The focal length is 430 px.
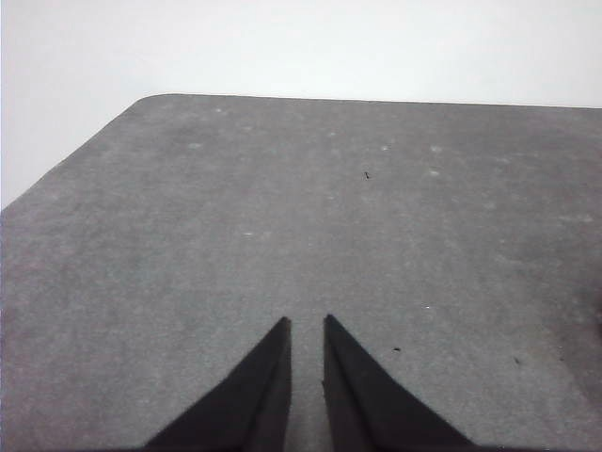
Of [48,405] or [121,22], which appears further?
[121,22]

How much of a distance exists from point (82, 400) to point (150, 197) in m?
0.226

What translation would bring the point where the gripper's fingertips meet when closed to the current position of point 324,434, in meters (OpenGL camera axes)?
(0.007, -0.077, -0.097)

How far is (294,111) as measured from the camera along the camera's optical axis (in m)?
0.652

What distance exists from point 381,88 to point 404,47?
0.229 feet

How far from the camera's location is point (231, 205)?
16.18 inches

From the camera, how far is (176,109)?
0.644 meters

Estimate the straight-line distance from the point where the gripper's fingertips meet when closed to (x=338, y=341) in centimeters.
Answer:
2.1

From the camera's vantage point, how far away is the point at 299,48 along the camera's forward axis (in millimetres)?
666

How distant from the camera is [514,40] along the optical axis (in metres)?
0.656

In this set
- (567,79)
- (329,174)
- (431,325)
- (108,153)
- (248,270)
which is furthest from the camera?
(567,79)

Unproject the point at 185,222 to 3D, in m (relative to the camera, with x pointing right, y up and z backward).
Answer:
(-0.110, 0.003, -0.383)

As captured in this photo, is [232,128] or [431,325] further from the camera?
[232,128]

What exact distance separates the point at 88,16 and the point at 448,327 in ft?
2.180

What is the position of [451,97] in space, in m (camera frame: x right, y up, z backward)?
(0.236, 0.212, -0.705)

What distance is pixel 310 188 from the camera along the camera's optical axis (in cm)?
44.4

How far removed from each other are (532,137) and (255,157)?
0.375 metres

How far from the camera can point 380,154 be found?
0.522 metres

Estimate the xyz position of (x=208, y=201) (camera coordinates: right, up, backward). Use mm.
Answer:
(-97, 24, -415)

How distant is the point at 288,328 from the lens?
0.374ft

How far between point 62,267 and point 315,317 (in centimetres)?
19.7

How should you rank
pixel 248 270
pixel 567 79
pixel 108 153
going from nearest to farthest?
1. pixel 248 270
2. pixel 108 153
3. pixel 567 79

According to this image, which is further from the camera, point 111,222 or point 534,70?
point 534,70

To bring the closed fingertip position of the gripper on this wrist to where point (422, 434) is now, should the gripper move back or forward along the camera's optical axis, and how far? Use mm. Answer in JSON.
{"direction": "back", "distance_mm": 55}

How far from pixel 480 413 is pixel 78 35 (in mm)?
720

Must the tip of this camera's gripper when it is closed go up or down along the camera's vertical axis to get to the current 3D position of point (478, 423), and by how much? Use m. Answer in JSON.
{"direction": "down", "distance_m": 0.075}

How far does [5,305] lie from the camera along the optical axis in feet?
0.952
